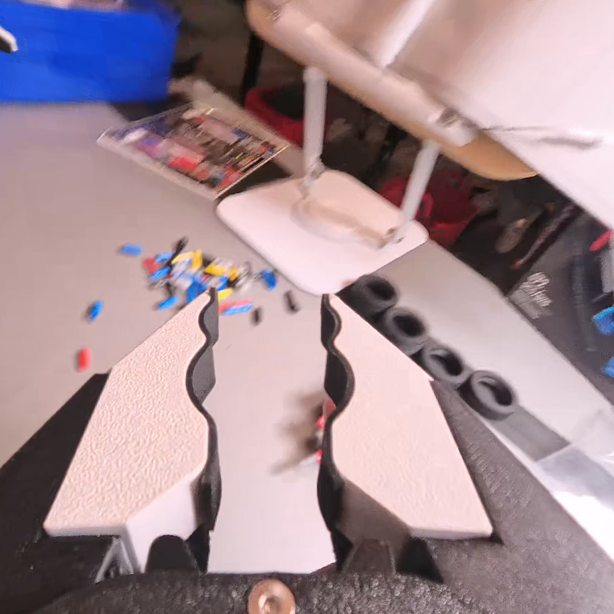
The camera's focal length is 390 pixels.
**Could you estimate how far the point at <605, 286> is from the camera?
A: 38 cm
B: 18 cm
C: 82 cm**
A

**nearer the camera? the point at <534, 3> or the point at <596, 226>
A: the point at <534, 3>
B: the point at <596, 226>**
A

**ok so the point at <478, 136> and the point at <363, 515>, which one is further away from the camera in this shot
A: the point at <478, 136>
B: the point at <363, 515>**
A

